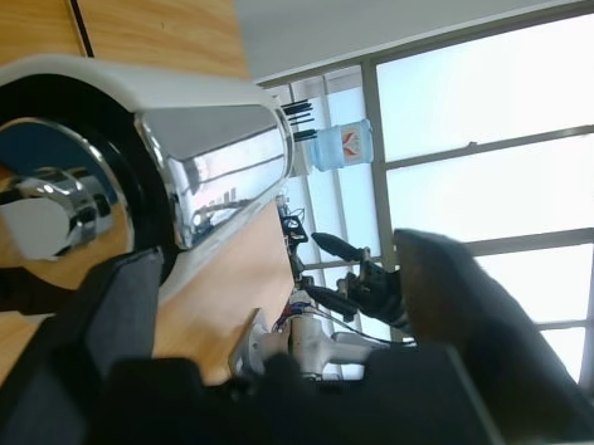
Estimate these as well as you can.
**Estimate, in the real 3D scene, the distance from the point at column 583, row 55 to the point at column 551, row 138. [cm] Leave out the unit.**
43.2

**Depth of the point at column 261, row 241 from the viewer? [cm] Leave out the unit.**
89.9

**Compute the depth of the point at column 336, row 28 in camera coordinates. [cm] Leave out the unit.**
216.3

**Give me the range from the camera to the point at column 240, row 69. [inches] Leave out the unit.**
36.8

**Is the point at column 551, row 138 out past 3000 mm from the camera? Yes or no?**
no

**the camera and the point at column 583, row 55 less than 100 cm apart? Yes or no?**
no

